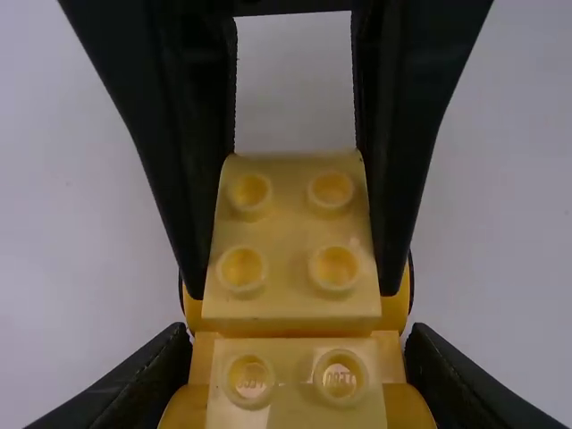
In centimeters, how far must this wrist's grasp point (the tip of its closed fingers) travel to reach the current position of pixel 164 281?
5.4

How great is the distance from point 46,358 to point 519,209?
0.555 ft

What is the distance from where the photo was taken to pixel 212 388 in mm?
62

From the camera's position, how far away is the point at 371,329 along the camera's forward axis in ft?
0.214

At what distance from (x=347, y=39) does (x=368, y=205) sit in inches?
5.93

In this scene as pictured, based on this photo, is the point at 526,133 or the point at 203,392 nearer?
the point at 203,392

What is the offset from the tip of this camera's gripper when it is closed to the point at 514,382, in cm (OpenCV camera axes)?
(6.2, 1.2, 0.2)

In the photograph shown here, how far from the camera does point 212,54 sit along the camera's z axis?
83mm

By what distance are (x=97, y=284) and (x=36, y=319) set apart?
0.072ft

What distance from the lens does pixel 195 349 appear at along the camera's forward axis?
76mm

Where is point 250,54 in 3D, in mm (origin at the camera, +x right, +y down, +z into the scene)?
(-23, -89, 189)

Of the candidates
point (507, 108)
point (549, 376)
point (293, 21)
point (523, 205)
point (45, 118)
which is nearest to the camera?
point (549, 376)

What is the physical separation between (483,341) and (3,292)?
0.534ft

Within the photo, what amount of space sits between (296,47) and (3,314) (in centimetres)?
17.6

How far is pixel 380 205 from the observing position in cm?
6.5

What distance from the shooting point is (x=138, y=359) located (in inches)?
2.71

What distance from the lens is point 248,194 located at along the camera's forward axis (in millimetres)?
75

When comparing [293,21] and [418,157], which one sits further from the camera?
[293,21]

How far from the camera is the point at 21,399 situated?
10.5cm

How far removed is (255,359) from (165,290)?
0.068 m

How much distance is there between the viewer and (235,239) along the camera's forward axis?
0.233ft

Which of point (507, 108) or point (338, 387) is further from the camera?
point (507, 108)

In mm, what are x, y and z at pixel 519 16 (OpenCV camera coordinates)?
(123, -110, 188)

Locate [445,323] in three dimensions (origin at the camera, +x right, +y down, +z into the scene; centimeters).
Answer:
(4.7, 3.2, 10.7)

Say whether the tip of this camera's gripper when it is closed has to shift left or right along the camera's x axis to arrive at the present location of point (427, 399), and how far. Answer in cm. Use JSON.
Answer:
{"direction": "right", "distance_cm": 2.3}

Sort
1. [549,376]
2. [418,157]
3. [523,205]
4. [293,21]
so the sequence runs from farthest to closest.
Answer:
[293,21] > [523,205] > [549,376] > [418,157]

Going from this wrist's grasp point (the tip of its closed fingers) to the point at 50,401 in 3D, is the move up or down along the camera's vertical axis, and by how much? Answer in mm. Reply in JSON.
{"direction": "down", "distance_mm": 21}
